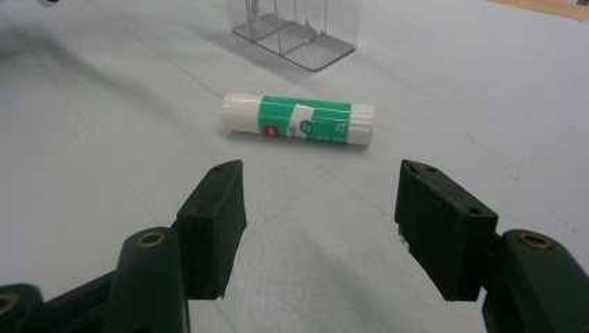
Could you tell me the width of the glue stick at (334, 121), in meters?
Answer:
0.024 m
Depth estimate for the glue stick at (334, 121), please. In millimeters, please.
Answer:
182 mm
